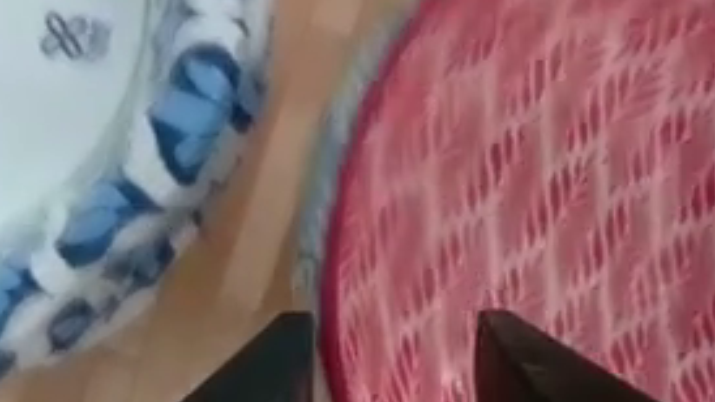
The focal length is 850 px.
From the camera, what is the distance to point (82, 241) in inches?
7.07

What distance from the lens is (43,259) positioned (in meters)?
0.18

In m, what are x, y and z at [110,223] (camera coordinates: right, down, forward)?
(-0.052, 0.005, 0.178)

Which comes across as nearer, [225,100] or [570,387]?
[570,387]

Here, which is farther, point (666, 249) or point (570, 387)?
point (666, 249)

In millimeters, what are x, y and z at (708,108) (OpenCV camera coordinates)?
(72, -19, 176)

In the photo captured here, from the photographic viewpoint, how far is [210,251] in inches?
9.48

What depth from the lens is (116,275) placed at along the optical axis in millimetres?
176

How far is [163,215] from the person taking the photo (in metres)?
0.18

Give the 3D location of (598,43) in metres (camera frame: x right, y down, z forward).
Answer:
(0.047, -0.031, 0.167)

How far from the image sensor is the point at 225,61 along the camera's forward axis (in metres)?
0.17

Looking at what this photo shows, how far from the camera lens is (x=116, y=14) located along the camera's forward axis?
0.21 metres

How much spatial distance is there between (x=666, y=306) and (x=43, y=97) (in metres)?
0.16

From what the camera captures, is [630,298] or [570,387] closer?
[570,387]

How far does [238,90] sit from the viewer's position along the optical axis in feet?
0.58

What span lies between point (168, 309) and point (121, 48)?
0.07 metres

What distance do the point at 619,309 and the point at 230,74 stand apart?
0.10 metres

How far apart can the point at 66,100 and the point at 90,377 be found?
79 millimetres

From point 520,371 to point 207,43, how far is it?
0.373 ft

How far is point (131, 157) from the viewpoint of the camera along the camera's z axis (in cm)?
18.2

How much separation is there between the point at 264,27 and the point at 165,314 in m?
0.10
